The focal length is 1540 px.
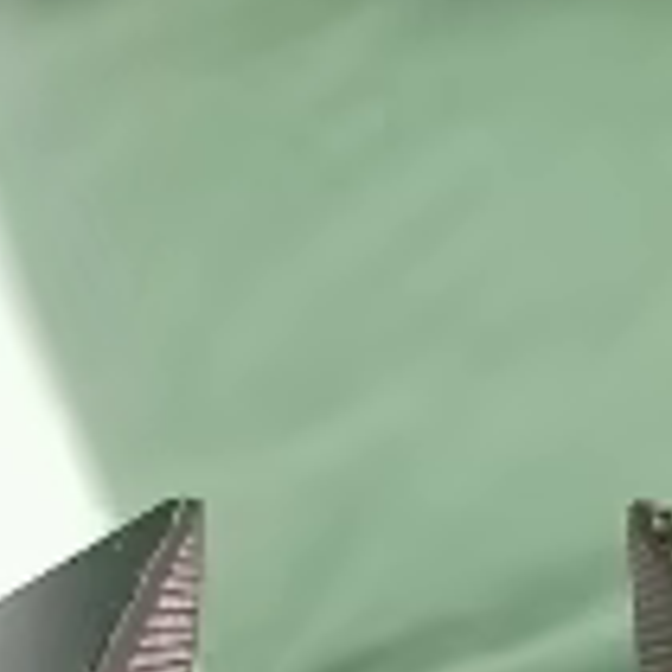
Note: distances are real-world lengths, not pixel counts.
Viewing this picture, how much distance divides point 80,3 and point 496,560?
0.148 m

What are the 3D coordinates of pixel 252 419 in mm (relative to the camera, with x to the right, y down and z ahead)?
(-15, 15, 273)

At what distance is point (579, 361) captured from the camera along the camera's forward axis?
292mm

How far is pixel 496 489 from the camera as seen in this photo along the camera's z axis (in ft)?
0.993

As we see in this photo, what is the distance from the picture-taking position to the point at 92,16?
224mm

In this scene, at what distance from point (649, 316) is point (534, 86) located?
59mm

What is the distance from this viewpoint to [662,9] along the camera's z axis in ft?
0.840

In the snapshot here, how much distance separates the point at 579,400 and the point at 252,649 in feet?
0.263

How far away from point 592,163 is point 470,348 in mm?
41

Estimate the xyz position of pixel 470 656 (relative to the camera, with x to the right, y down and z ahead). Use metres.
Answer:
(0.029, 0.068, 0.326)

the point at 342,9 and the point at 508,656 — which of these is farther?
the point at 508,656

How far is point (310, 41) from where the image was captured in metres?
0.237

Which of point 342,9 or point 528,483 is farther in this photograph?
point 528,483

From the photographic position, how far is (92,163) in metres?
0.236

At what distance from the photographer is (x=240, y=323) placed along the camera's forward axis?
0.856 ft

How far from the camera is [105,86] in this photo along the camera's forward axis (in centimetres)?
23.0

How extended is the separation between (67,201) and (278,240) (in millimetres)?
36

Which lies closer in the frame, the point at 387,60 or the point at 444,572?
the point at 387,60

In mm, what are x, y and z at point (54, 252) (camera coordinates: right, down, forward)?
(-44, -13, 242)

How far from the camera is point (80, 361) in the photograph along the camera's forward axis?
254 mm
